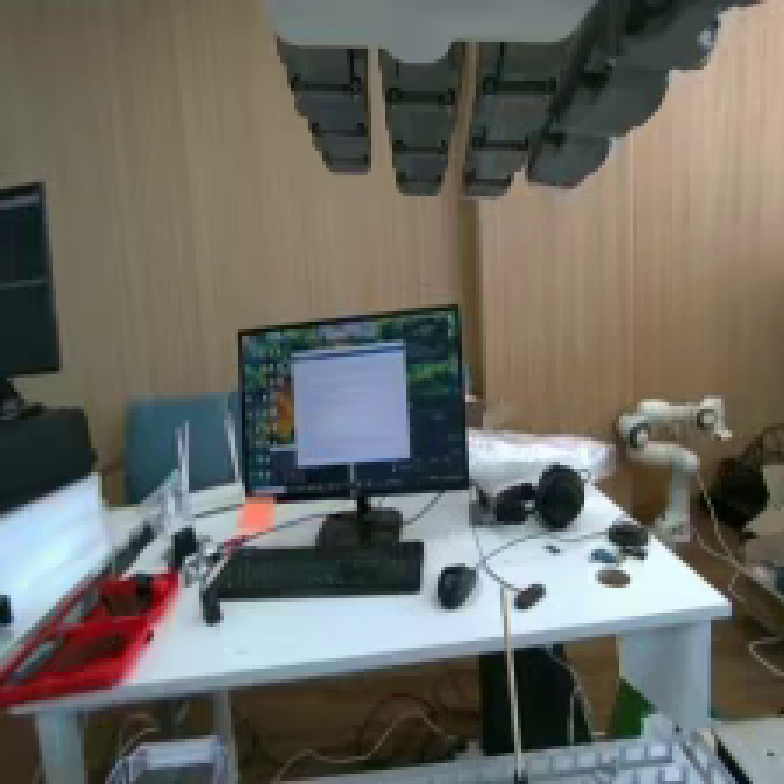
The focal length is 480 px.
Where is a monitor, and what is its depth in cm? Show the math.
Pixel: (355, 404)
Edge pixels: (241, 430), (465, 419)
Span in pixels = √((465 − 241)² + (430 − 419)²) = 224 px
Physical span ≈ 55.3 cm
Depth = focal length × physical span / span in pixels = 480 × 55.3 / 224 = 118.5 cm
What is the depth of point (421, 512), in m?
1.259
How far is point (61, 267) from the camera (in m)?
2.565
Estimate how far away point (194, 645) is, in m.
0.854
